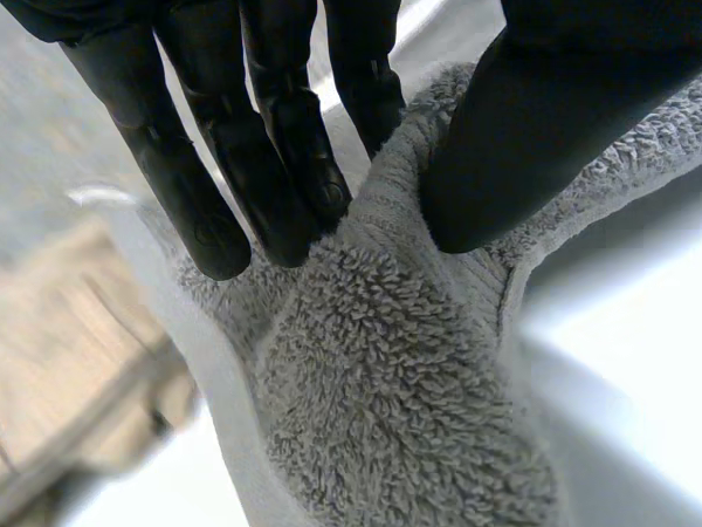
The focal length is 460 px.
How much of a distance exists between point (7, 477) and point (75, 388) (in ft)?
0.144

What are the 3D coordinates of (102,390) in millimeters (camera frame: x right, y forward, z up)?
(-118, 214, -60)

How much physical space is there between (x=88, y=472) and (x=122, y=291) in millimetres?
92

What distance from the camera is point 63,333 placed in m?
0.225

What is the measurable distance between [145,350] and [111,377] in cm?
1.9

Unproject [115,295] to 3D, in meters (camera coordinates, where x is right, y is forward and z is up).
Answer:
(-0.122, 0.234, -0.017)

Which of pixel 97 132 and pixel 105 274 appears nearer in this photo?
pixel 105 274

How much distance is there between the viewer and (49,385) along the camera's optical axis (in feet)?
0.709

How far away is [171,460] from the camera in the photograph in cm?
21.4

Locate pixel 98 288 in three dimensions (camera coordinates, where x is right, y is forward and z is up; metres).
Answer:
(-0.130, 0.234, -0.013)

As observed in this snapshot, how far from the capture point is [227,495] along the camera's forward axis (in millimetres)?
192

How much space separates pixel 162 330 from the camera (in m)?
0.229

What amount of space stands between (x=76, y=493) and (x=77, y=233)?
0.438ft

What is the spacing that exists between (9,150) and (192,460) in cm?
46.8

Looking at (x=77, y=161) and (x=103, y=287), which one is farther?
(x=77, y=161)

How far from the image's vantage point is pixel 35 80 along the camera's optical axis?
0.488 metres

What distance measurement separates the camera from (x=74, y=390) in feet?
0.704

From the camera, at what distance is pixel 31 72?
48.4 centimetres

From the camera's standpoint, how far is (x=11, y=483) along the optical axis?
0.199 metres

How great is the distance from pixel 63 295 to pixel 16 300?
2.6 cm

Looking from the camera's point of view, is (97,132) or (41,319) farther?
(97,132)
